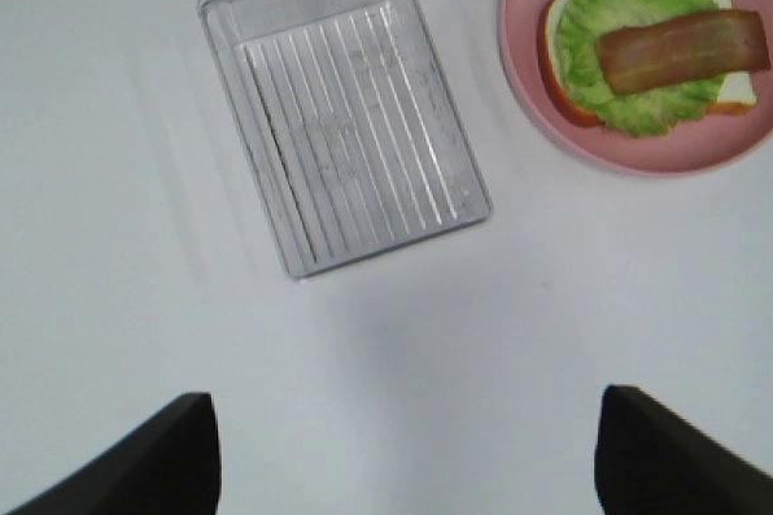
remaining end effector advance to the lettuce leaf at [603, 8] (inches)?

14.1 in

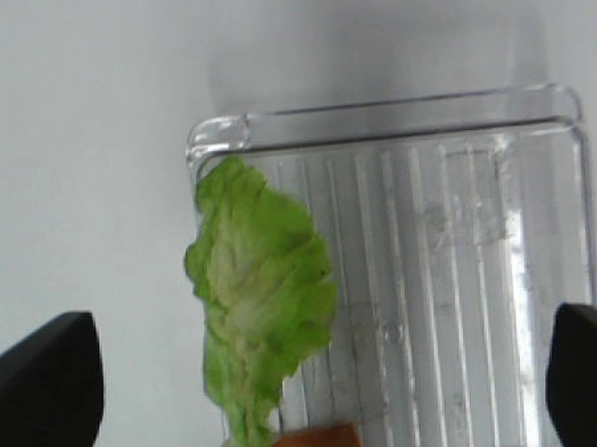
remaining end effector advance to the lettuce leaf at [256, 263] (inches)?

4.7 in

